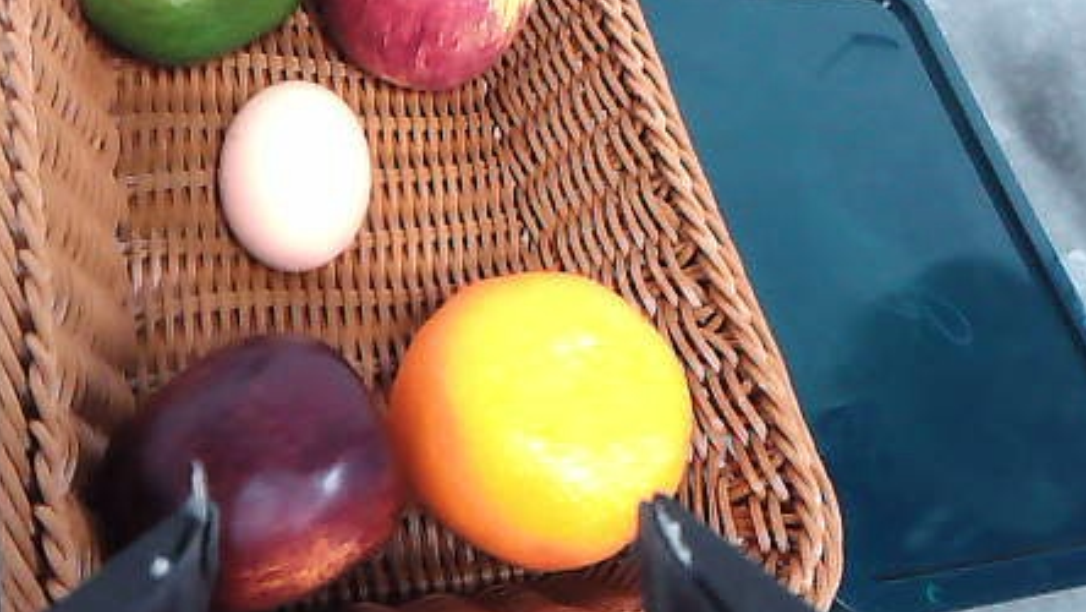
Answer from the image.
Which side edge, left or right, could the egg at 294,175 reach with the shorter sideways trip? -> left
Which way, left or right, should the egg at 294,175 be pushed, as seen from the camera, to bring it to the middle of the picture? -> right
